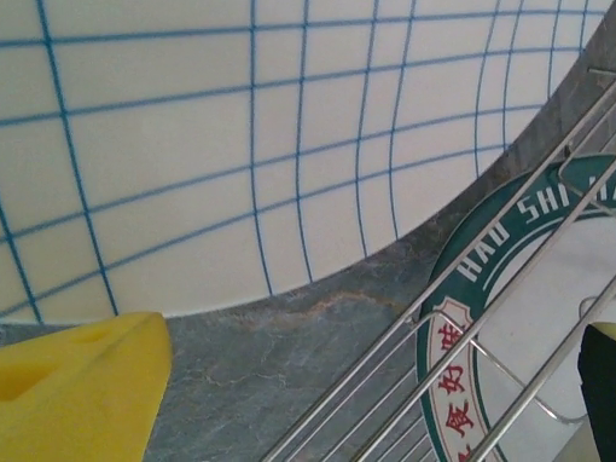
Would cropping away the right half of this picture keep the part of the plate @ [471, 396] in view? Answer: no
If I flick the plate @ [471, 396] sideways toward whichever left-or-right border of the image is closest, does it go right or left? Answer: right
